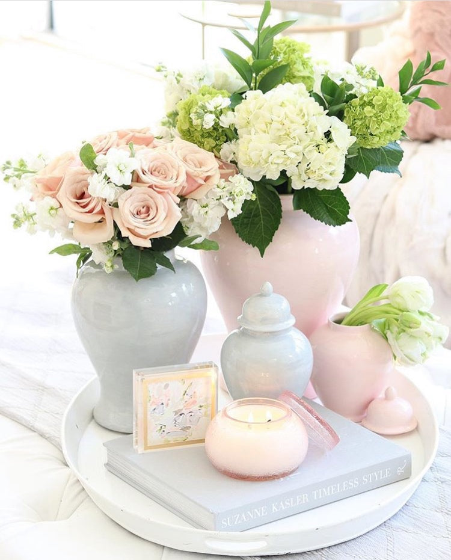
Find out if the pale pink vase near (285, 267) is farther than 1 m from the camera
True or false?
True

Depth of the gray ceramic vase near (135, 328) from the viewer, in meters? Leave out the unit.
1.73

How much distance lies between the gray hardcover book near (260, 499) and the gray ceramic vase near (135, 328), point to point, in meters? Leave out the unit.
0.34

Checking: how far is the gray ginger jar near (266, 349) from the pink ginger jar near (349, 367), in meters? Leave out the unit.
0.16

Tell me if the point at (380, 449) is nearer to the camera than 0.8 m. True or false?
False

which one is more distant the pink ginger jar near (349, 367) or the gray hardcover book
pink ginger jar

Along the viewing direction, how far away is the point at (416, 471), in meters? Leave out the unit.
1.68

